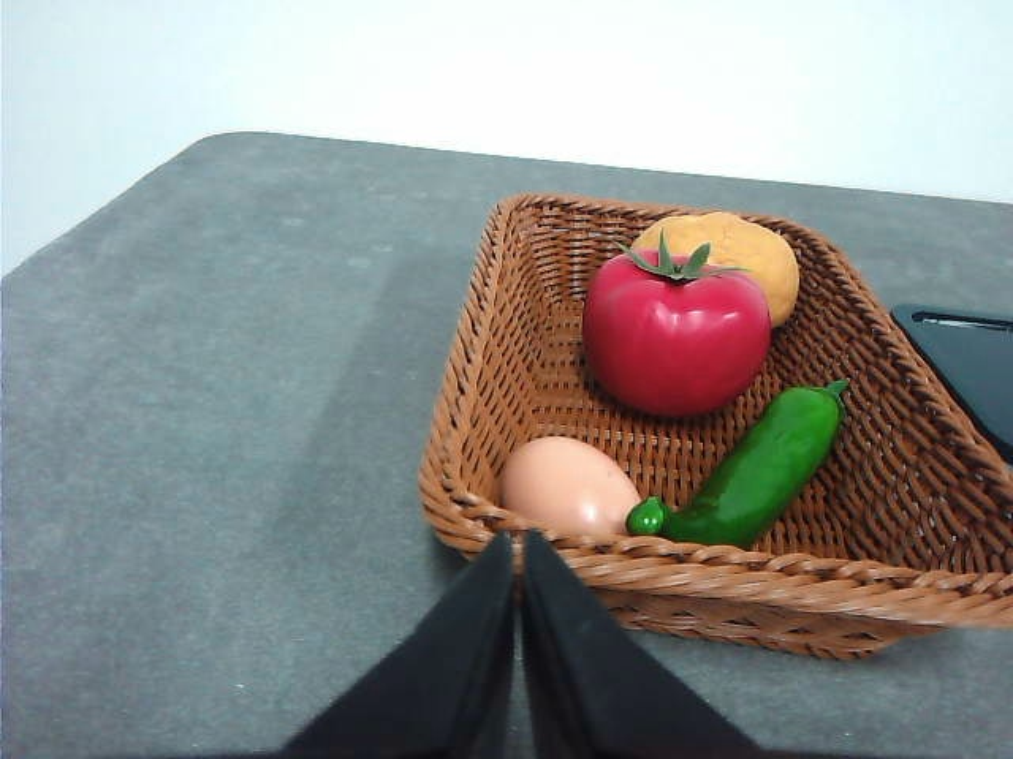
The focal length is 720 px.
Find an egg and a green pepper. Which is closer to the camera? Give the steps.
Egg: at (567, 487), depth ~ 24.1 cm
Green pepper: at (760, 465), depth ~ 27.5 cm
Compare the depths: 24.1 < 27.5
Closer to the camera: egg
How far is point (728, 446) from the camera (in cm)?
33.3
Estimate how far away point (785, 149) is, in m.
0.719
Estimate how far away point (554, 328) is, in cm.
41.0
